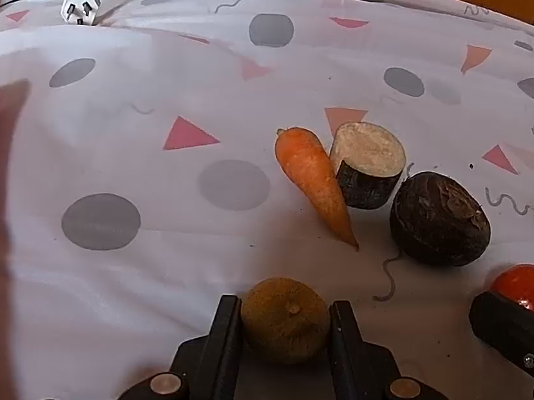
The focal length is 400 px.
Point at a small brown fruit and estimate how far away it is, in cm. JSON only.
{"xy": [284, 314], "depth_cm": 10.6}
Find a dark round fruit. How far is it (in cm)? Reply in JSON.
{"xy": [438, 223], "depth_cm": 14.1}
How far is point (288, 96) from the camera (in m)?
0.219
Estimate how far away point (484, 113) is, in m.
0.251
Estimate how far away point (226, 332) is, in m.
0.098
